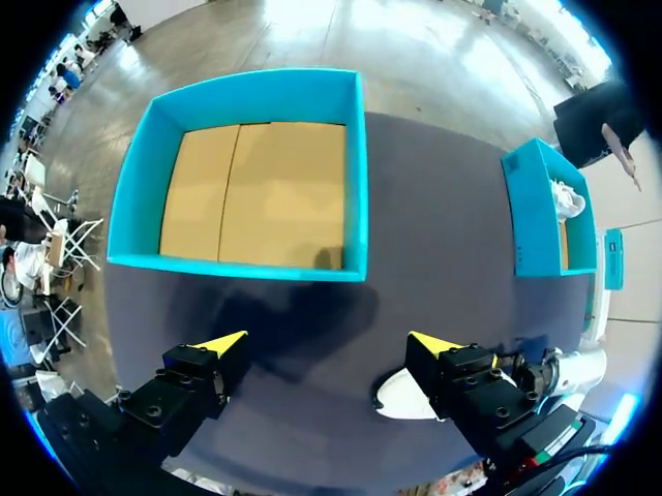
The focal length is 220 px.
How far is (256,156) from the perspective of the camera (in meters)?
0.36

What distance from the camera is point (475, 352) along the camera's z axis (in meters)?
0.07

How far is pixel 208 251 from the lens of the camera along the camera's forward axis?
0.34m

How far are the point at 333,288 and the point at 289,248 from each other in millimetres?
97

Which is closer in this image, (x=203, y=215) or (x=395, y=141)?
(x=203, y=215)

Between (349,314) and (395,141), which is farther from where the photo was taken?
(395,141)

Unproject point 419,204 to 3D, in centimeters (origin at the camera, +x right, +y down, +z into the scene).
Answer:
(16.6, -9.0, 37.2)

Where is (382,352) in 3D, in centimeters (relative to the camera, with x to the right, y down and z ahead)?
(9.3, 17.5, 34.8)

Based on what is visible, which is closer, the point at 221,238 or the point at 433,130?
the point at 221,238

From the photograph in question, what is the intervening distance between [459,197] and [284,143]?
1.178 ft

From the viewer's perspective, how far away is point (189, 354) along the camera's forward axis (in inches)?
2.67

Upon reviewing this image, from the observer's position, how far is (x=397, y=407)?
0.945 feet

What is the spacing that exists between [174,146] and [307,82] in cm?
30.4

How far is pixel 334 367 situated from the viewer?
0.34m

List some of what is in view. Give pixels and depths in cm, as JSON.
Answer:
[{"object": "empty box", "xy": [358, 176], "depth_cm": 23.0}]

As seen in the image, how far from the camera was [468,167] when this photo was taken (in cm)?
38.6

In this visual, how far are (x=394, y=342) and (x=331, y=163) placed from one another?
0.33m

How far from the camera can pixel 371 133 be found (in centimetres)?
37.8
